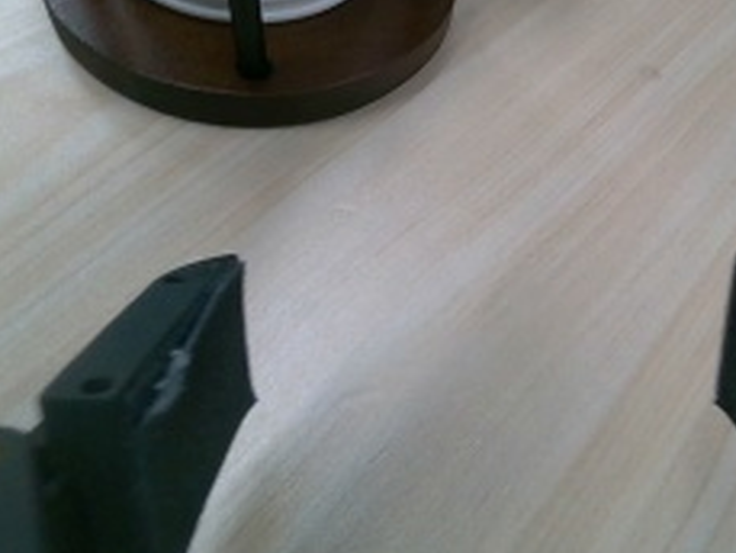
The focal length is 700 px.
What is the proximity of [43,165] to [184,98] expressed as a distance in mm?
33

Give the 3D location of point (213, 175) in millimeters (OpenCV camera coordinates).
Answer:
(-34, -23, 157)

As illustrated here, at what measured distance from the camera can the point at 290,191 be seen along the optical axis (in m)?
0.157

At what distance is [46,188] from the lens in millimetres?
151

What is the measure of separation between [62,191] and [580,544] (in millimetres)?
124

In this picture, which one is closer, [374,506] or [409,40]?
[374,506]

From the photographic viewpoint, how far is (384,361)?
138 mm

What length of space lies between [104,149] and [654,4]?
6.47 inches

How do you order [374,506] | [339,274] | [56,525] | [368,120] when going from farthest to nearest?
[368,120] > [339,274] > [374,506] > [56,525]

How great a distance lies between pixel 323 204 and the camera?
15.6cm

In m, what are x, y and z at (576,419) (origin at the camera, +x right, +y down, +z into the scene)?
(0.041, 0.028, 0.135)

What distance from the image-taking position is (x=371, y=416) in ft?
0.433

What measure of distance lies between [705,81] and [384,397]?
0.134 meters

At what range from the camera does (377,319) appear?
14.3cm

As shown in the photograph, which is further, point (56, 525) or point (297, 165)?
point (297, 165)

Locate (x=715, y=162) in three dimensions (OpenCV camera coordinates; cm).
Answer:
(9.1, -3.0, 17.5)

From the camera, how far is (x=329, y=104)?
6.49 inches

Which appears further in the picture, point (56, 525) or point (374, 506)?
point (374, 506)

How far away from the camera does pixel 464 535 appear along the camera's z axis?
122 mm

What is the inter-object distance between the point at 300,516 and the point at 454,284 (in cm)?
5.6

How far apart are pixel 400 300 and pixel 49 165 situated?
3.19 inches

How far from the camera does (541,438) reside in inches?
5.23

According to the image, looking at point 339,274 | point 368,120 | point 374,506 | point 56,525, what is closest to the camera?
point 56,525
